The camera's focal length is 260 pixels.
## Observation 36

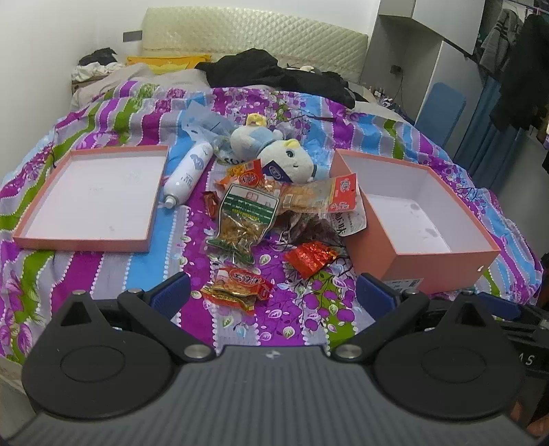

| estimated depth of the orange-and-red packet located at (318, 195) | 47.7 cm. |
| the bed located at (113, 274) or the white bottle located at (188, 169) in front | The bed. |
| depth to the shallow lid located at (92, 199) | 46.2 cm. |
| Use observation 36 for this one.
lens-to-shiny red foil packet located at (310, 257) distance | 42.9 cm. |
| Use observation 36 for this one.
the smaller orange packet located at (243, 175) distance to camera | 50.7 cm. |
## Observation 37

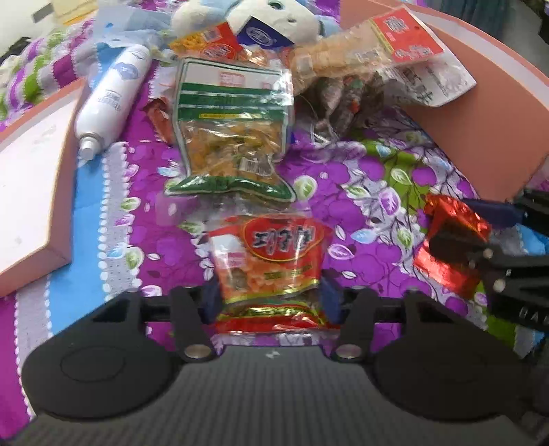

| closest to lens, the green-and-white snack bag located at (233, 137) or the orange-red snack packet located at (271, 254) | The orange-red snack packet. |
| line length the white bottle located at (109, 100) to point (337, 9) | 59.8 cm. |
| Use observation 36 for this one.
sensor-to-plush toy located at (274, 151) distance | 55.8 cm. |
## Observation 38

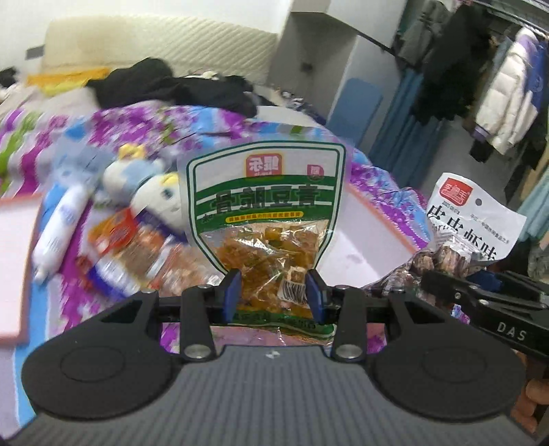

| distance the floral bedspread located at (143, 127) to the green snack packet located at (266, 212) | 61.0 cm. |
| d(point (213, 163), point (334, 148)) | 7.2 cm. |
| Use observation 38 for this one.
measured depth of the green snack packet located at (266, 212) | 15.6 cm. |
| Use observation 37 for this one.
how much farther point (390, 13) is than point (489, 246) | 8.6 cm. |
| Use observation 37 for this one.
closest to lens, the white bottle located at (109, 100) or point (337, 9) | The white bottle located at (109, 100). |
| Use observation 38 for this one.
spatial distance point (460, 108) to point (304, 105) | 129.7 cm. |
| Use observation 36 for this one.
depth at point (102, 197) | 47.1 cm. |
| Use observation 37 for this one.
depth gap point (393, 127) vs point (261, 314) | 11.4 cm. |
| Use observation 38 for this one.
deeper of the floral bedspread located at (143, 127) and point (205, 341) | The floral bedspread located at (143, 127). |
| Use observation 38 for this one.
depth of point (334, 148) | 14.8 cm. |
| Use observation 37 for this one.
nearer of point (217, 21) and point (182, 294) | Point (182, 294). |
